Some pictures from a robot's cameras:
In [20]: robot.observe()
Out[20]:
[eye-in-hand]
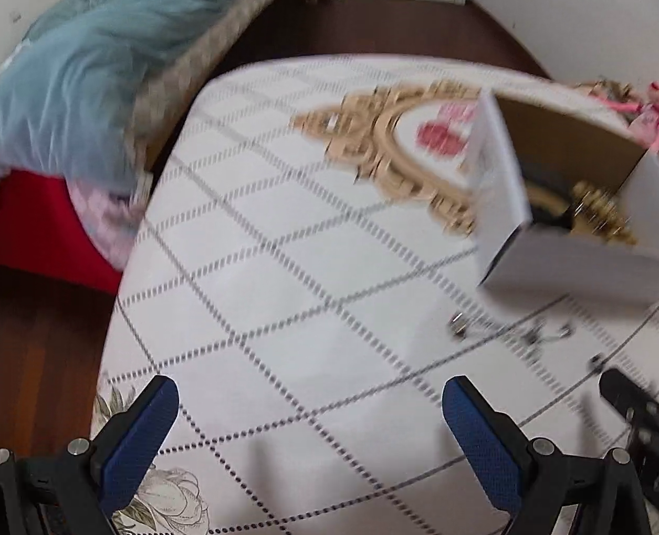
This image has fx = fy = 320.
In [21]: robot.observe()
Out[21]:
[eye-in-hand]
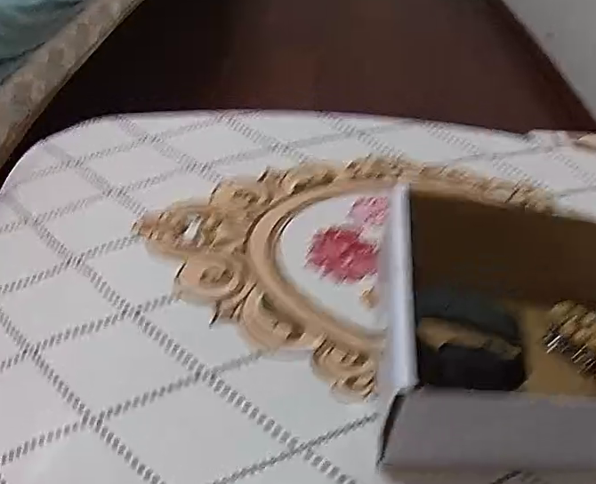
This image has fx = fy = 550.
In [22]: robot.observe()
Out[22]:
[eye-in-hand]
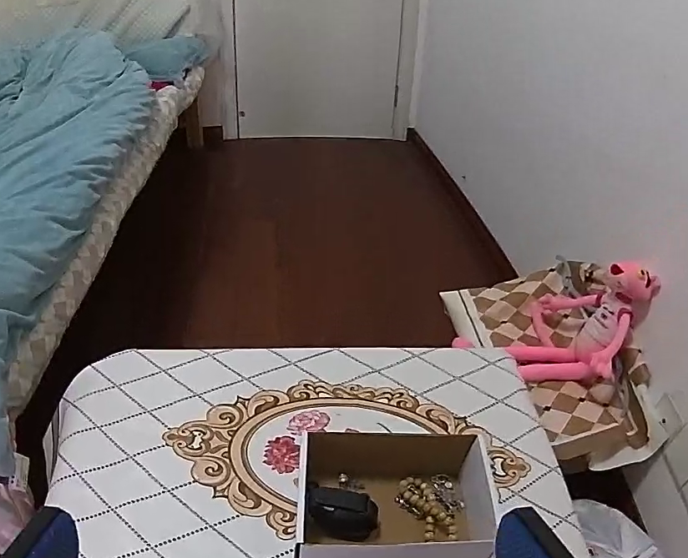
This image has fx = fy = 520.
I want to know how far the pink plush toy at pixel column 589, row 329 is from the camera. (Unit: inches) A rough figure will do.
The pink plush toy at pixel column 589, row 329 lies at roughly 38 in from the camera.

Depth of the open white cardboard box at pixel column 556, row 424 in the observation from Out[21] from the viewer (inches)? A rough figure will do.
The range from the camera to the open white cardboard box at pixel column 556, row 424 in the observation from Out[21] is 8 in.

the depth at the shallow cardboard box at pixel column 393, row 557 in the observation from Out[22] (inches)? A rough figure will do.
The picture puts the shallow cardboard box at pixel column 393, row 557 in the observation from Out[22] at a depth of 16 in.

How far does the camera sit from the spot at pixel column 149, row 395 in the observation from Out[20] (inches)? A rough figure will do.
The estimated depth of the spot at pixel column 149, row 395 in the observation from Out[20] from the camera is 3 in.

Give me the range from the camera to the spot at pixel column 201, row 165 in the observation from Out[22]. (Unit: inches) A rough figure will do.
The camera sees the spot at pixel column 201, row 165 in the observation from Out[22] at a depth of 88 in.

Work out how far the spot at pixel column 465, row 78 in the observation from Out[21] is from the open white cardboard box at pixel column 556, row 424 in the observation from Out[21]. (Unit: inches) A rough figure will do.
The real-world distance between the spot at pixel column 465, row 78 in the observation from Out[21] and the open white cardboard box at pixel column 556, row 424 in the observation from Out[21] is approximately 61 in.

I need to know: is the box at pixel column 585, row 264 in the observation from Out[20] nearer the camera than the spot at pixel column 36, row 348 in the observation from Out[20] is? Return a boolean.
True

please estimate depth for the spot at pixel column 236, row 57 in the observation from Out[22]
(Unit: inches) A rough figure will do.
The distance from the camera to the spot at pixel column 236, row 57 in the observation from Out[22] comes out to 89 in.

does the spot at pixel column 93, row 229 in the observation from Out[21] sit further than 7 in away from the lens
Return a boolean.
True

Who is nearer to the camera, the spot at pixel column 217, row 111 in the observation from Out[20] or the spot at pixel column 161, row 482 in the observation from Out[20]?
The spot at pixel column 217, row 111 in the observation from Out[20] and the spot at pixel column 161, row 482 in the observation from Out[20] differ in depth, and the closer of them is the spot at pixel column 161, row 482 in the observation from Out[20].

